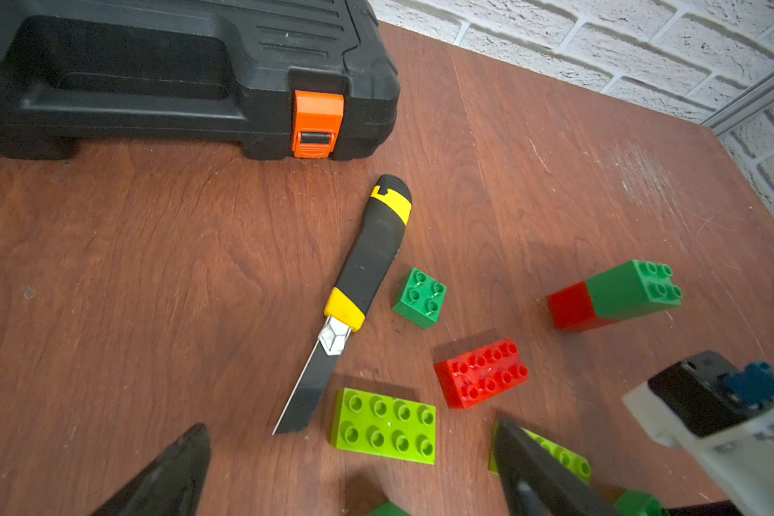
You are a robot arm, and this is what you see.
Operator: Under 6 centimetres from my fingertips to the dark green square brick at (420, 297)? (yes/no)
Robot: No.
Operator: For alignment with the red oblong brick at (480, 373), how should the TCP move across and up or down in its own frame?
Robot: Right: 9.1 centimetres, down: 7.3 centimetres.
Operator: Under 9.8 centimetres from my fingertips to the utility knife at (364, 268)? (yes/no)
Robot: No.
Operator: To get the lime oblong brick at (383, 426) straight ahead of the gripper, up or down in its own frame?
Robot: Down.
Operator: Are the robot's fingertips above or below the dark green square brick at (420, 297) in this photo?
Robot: Below.
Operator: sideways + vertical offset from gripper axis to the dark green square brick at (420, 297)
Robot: Right: 4.9 centimetres, down: 3.0 centimetres.
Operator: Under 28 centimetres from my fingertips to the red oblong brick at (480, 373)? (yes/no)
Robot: Yes.
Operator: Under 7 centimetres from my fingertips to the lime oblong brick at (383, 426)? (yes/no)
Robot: No.
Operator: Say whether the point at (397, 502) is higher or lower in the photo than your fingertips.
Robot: Lower.
